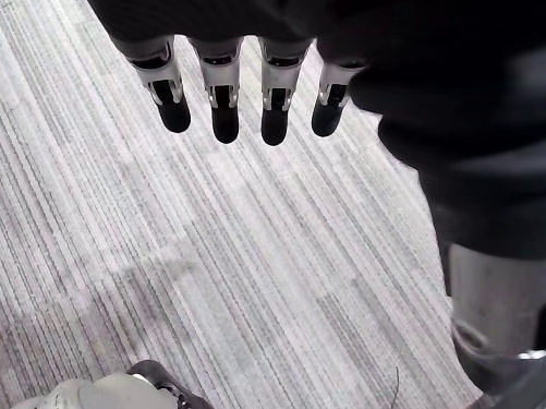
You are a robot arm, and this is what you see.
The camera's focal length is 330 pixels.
**Question:** Estimate, in the real 3D scene, the distance from the floor at 121,218 to pixel 316,262. Give it in m.
**Answer:** about 0.339 m

**Question:** Estimate, in the real 3D scene, the distance from pixel 205,160 to pixel 471,124. Give it in m.
**Answer:** about 0.575 m

**Question:** Estimate, in the real 3D scene, the distance from pixel 87,208 to pixel 249,401. Give it in m.
**Answer:** about 0.389 m

